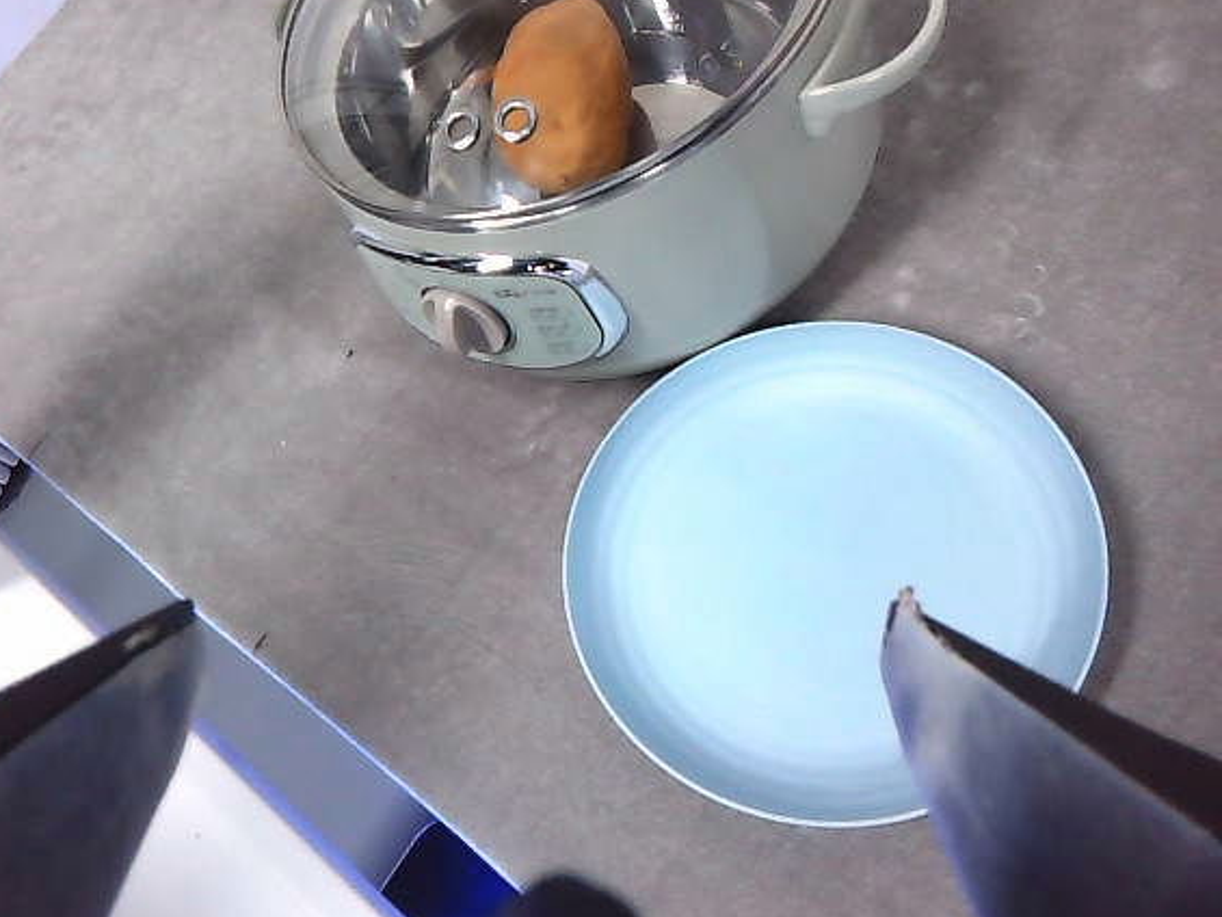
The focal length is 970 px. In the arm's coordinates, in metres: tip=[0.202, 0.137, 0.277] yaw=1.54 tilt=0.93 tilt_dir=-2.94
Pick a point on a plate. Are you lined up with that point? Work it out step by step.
Plate: at (833, 574)
Going straight down, the gripper lands at: (762, 867)
Error right in the image ≈ 0.041 m
Error up in the image ≈ 0.104 m
Image right, in the arm's axes = (cos(yaw), sin(yaw)) = (cos(1.54), sin(1.54)) = (0.031, 1.000)
Image up, in the arm's axes = (-sin(yaw), cos(yaw)) = (-1.000, 0.031)
Move = error right * image right + error up * image up = 0.041 * (0.031, 1.000) + 0.104 * (-1.000, 0.031) = (-0.103, 0.044) m
Target = tip + move = (0.202, 0.137) + (-0.103, 0.044) = (0.099, 0.181) m
Length of the move = sqrt((-0.103)^2 + 0.044^2) = 0.112 m
Lined up (within 0.02 m)? 0.112 >= 0.02, so no
